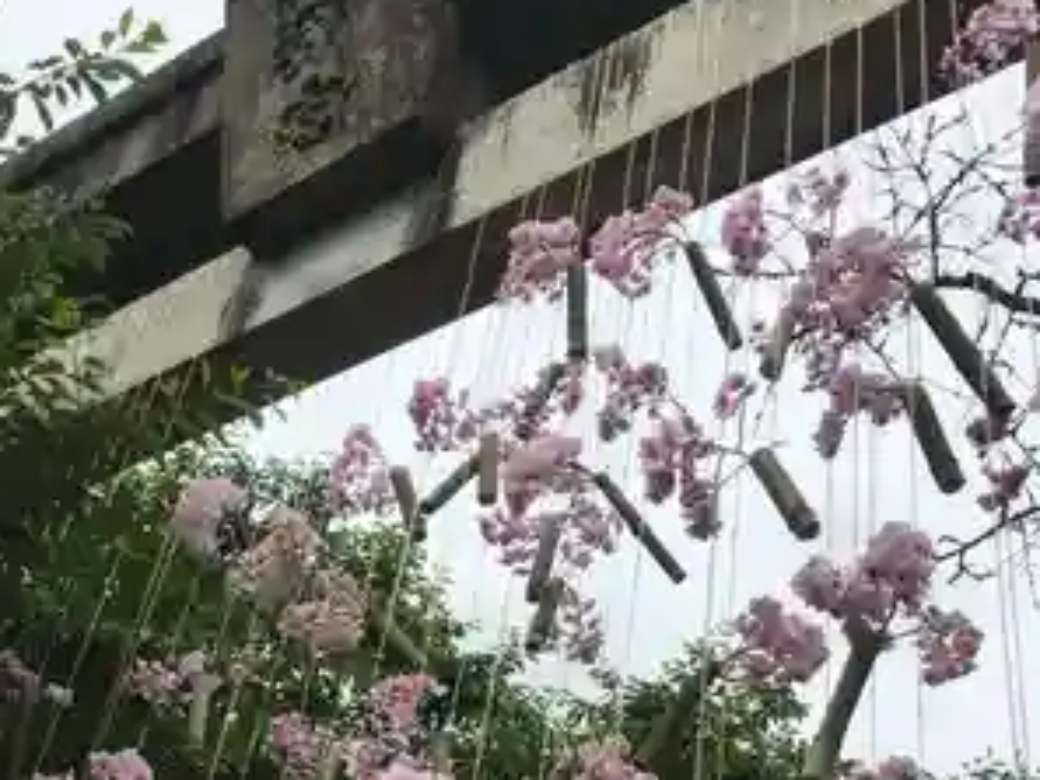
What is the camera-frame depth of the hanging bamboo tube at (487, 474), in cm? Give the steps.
Edges: (490, 434), (486, 506)
Physical span across the line of sight ≈ 11.2 cm
Span in the image = √((490 - 486)² + (506 - 434)²) = 72 px
Focal length ≈ 2150 px
Depth = focal length · physical span / span in the image = 2150 · 11.2 / 72 = 334.4 cm
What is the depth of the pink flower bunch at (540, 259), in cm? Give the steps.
Edges: (531, 220), (531, 301)
Physical span across the line of sight ≈ 12.7 cm
Span in the image = 301 - 220 = 81 px
Depth = focal length · physical span / span in the image = 2150 · 12.7 / 81 = 337.1 cm
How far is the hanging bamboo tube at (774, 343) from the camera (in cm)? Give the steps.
Edges: (789, 306), (764, 378)
Physical span across the line of sight ≈ 10.7 cm
Span in the image = √((789 - 764)² + (378 - 306)²) = 76 px
Depth = focal length · physical span / span in the image = 2150 · 10.7 / 76 = 302.7 cm
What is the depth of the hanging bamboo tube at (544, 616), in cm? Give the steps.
Edges: (556, 578), (533, 654)
Physical span across the line of sight ≈ 11.6 cm
Span in the image = √((556 - 533)² + (654 - 578)²) = 79 px
Depth = focal length · physical span / span in the image = 2150 · 11.6 / 79 = 315.7 cm
